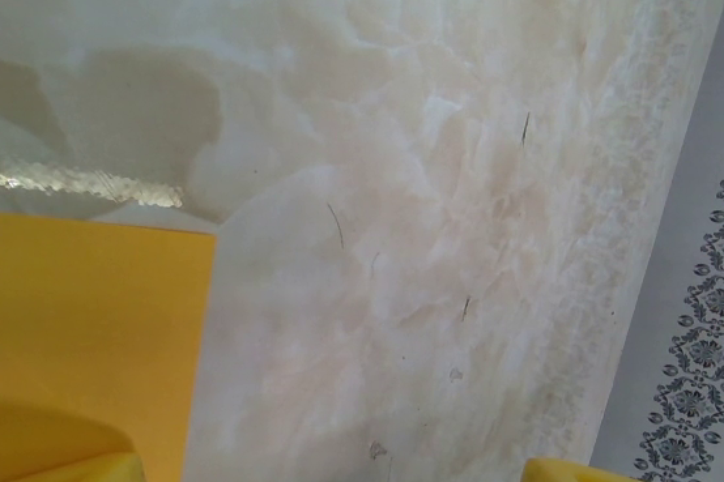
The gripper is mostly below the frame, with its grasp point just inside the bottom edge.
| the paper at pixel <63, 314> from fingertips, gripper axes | Left 4.1 cm; up 3.5 cm; back 0.2 cm |
